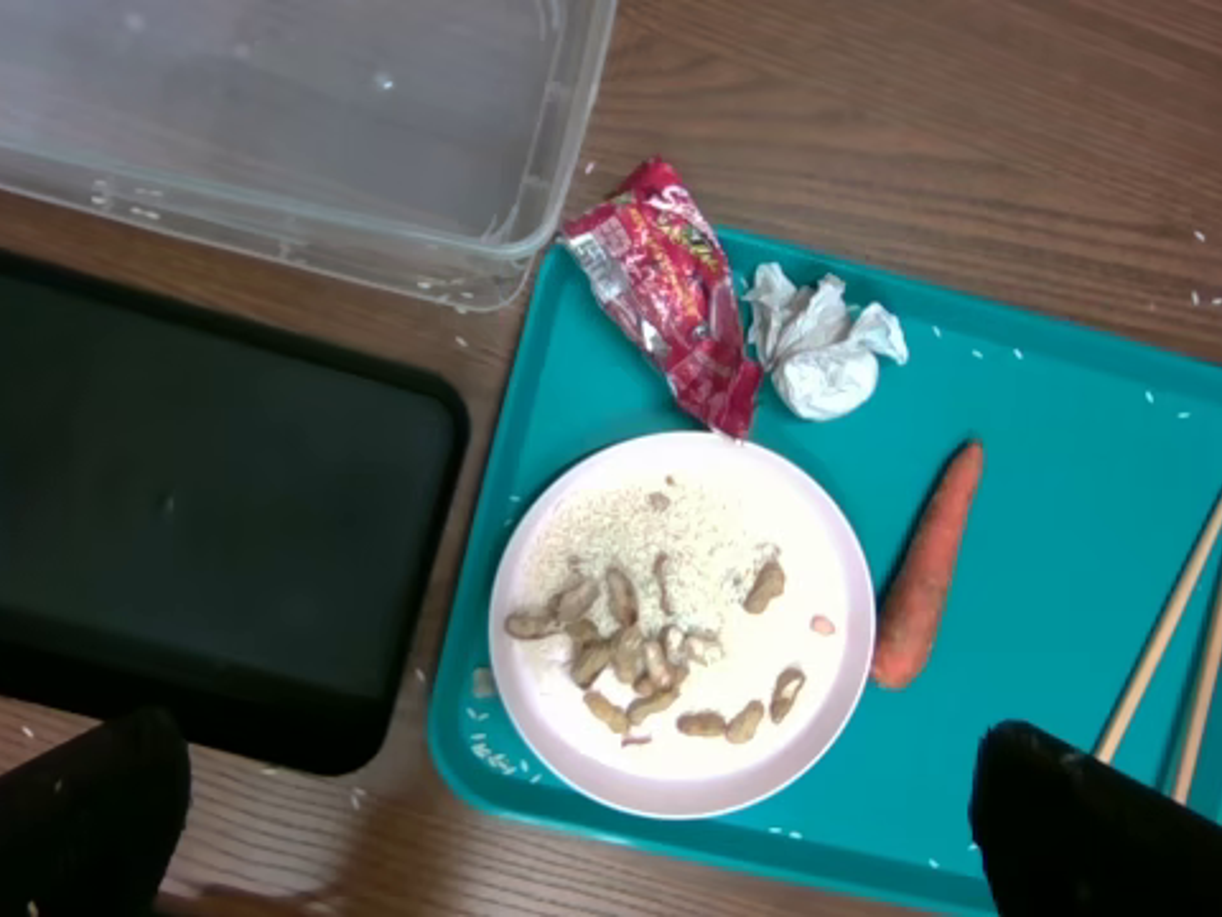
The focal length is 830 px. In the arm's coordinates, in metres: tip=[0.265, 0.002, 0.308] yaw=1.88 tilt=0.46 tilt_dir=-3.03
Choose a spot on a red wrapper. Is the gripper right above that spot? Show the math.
Red wrapper: pixel (645, 250)
Going straight down, the gripper lands at: (520, 531)
Gap right in the picture ≈ 0.056 m
Gap up in the picture ≈ 0.131 m
Picture right, in the arm's axes = (cos(yaw), sin(yaw)) = (cos(1.88), sin(1.88)) = (-0.304, 0.953)
Picture up, in the arm's axes = (-sin(yaw), cos(yaw)) = (-0.953, -0.304)
Move = gap right × picture right + gap up × picture up = 0.056 × (-0.304, 0.953) + 0.131 × (-0.953, -0.304) = (-0.142, 0.014) m
Goal = tip + move = (0.265, 0.002) + (-0.142, 0.014) = (0.123, 0.016) m
Distance to move = √((-0.142)² + 0.014²) = 0.143 m
Lined up (within 0.02 m)? 0.143 ≥ 0.02, so no
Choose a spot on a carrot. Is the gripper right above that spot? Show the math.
Carrot: pixel (912, 615)
Going straight down, the gripper lands at: (520, 531)
Gap right in the picture ≈ 0.188 m
Gap up in the picture ≈ -0.039 m
Picture right, in the arm's axes = (cos(yaw), sin(yaw)) = (cos(1.88), sin(1.88)) = (-0.304, 0.953)
Picture up, in the arm's axes = (-sin(yaw), cos(yaw)) = (-0.953, -0.304)
Move = gap right × picture right + gap up × picture up = 0.188 × (-0.304, 0.953) + (-0.039) × (-0.953, -0.304) = (-0.020, 0.191) m
Goal = tip + move = (0.265, 0.002) + (-0.020, 0.191) = (0.245, 0.193) m
Distance to move = √((-0.020)² + 0.191²) = 0.192 m
Lined up (within 0.02 m)? 0.192 ≥ 0.02, so no
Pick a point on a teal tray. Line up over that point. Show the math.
Teal tray: pixel (1116, 424)
Going straight down, the gripper lands at: (520, 531)
Gap right in the picture ≈ 0.311 m
Gap up in the picture ≈ 0.056 m
Picture right, in the arm's axes = (cos(yaw), sin(yaw)) = (cos(1.88), sin(1.88)) = (-0.304, 0.953)
Picture up, in the arm's axes = (-sin(yaw), cos(yaw)) = (-0.953, -0.304)
Move = gap right × picture right + gap up × picture up = 0.311 × (-0.304, 0.953) + 0.056 × (-0.953, -0.304) = (-0.148, 0.279) m
Goal = tip + move = (0.265, 0.002) + (-0.148, 0.279) = (0.117, 0.281) m
Distance to move = √((-0.148)² + 0.279²) = 0.316 m
Lined up before moving (within 0.02 m)? 0.316 ≥ 0.02, so no
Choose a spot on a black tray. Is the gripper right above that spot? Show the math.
Black tray: pixel (126, 475)
Going straight down, the gripper lands at: (520, 531)
Gap right in the picture ≈ -0.189 m
Gap up in the picture ≈ 0.025 m
Picture right, in the arm's axes = (cos(yaw), sin(yaw)) = (cos(1.88), sin(1.88)) = (-0.304, 0.953)
Picture up, in the arm's axes = (-sin(yaw), cos(yaw)) = (-0.953, -0.304)
Move = gap right × picture right + gap up × picture up = -0.189 × (-0.304, 0.953) + 0.025 × (-0.953, -0.304) = (0.034, -0.188) m
Goal = tip + move = (0.265, 0.002) + (0.034, -0.188) = (0.299, -0.186) m
Distance to move = √(0.034² + (-0.188)²) = 0.191 m
Lined up (within 0.02 m)? 0.191 ≥ 0.02, so no
